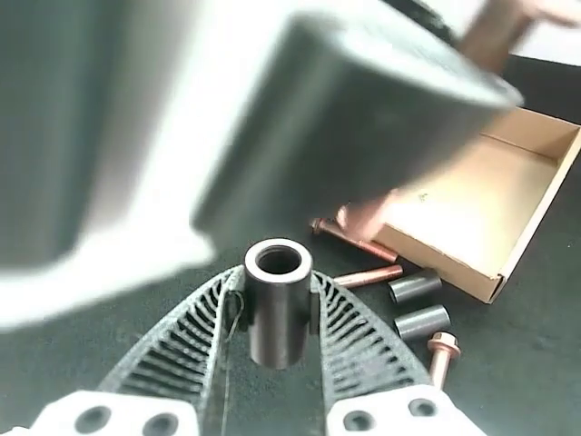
From end to end, how long is the dark sleeve?
1: 2 cm
2: 4 cm
3: 19 cm
4: 9 cm
Answer: 2: 4 cm
Not the length, the width: how wide is the dark sleeve?
1: 2 cm
2: 4 cm
3: 1 cm
Answer: 1: 2 cm
Give me the range from the camera to the box.
1: 48 cm
2: 34 cm
Answer: 2: 34 cm
